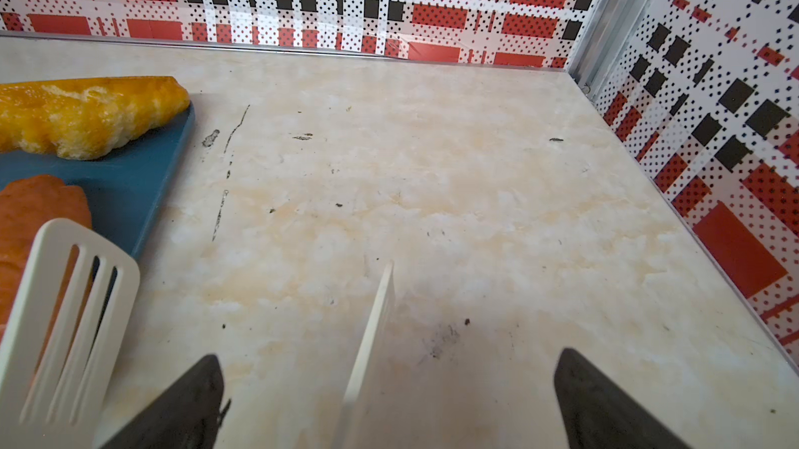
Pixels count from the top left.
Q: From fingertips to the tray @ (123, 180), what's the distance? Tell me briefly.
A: About 9.3 inches straight-line.
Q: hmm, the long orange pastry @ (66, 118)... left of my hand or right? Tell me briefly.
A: Pretty sure it's left.
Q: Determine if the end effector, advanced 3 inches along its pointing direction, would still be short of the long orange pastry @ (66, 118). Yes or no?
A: yes
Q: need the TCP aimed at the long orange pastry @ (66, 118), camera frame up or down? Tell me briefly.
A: In the picture, up.
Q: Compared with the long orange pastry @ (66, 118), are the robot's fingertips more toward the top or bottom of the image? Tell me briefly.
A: The robot's fingertips are nearer the bottom of the image than the long orange pastry @ (66, 118).
